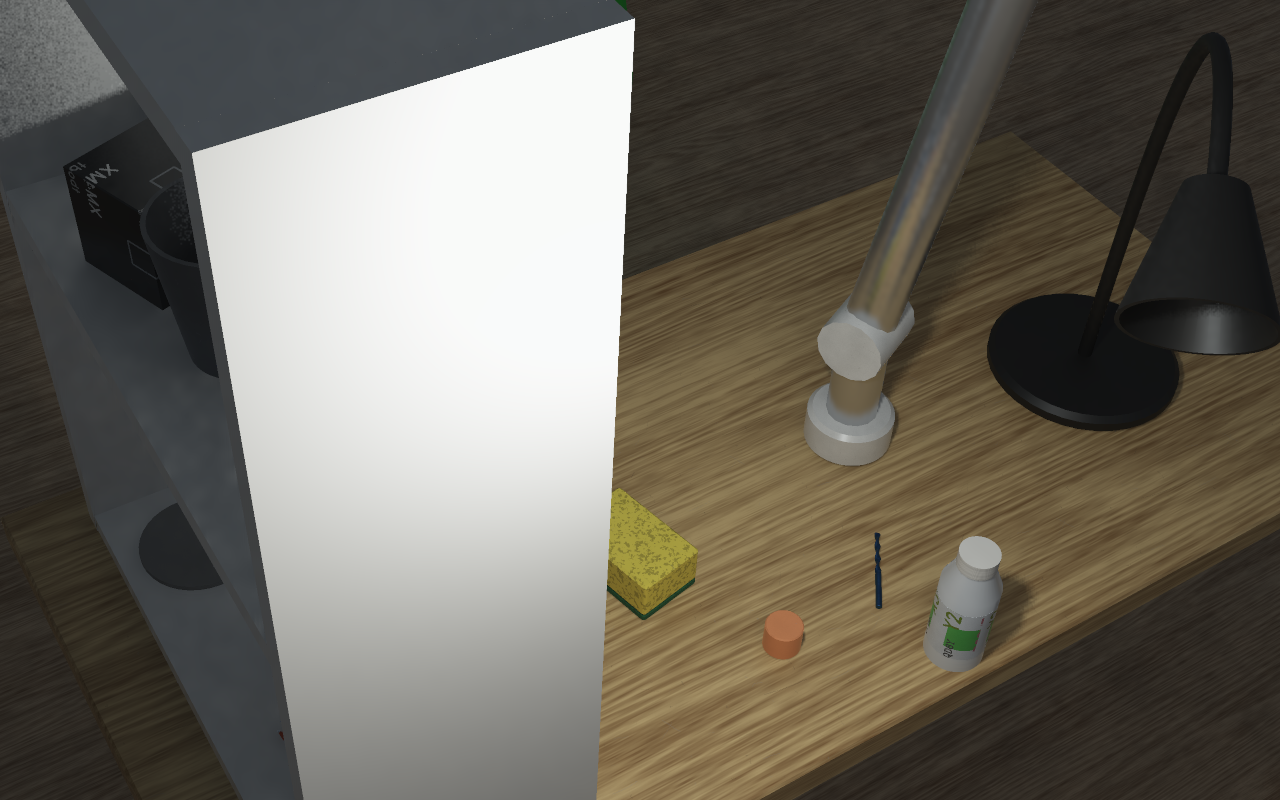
Say the depth of the sponge at <646, 558>.
=> 1.27 metres
Is point <1263, 1> farther from the camera than the cylinder at <783, 634>? (Y/N)
=> Y
Tell me the distance between the camera and the bottle at <964, 606>.
=> 1.21 metres
Depth estimate for point <1238, 570>, please.
=> 2.43 metres
Could you estimate how far point <356, 401> is from the camera?
=> 0.74 metres
